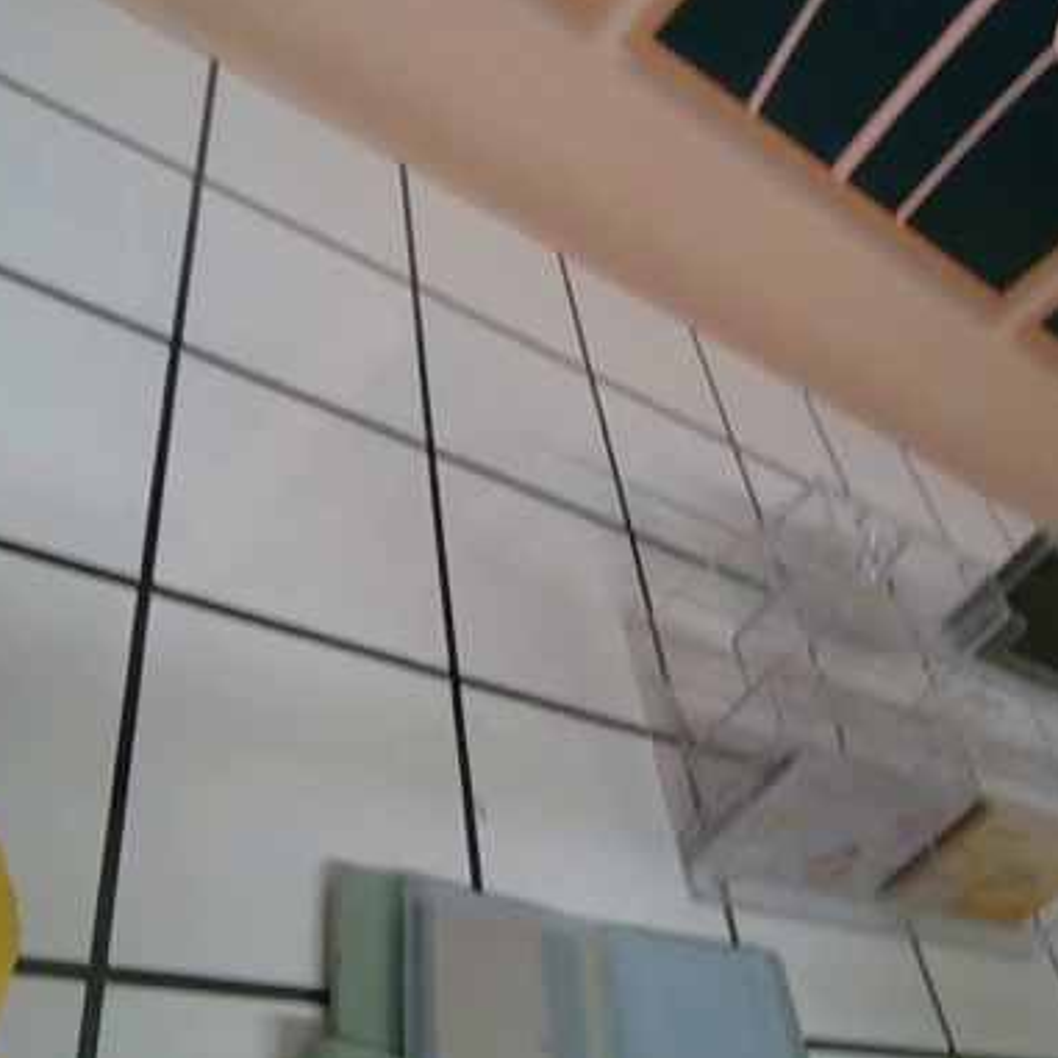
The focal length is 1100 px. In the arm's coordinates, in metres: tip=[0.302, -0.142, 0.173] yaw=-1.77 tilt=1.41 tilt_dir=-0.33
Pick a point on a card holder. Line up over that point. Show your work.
Card holder: pixel (598, 1042)
Going straight down, the gripper lands: below the image
Error right in the image ≈ 0.131 m
Error up in the image ≈ 0.077 m
Image right, in the arm's axes = (cos(yaw), sin(yaw)) = (cos(-1.77), sin(-1.77)) = (-0.198, -0.980)
Image up, in the arm's axes = (-sin(yaw), cos(yaw)) = (0.980, -0.198)
Move = error right × image right + error up × image up = 0.131 × (-0.198, -0.980) + 0.077 × (0.980, -0.198) = (0.050, -0.144) m
Goal = tip + move = (0.302, -0.142) + (0.050, -0.144) = (0.352, -0.286) m
Length of the move = √(0.050² + (-0.144)²) = 0.152 m
Lined up before moving (within 0.02 m)? 0.152 ≥ 0.02, so no
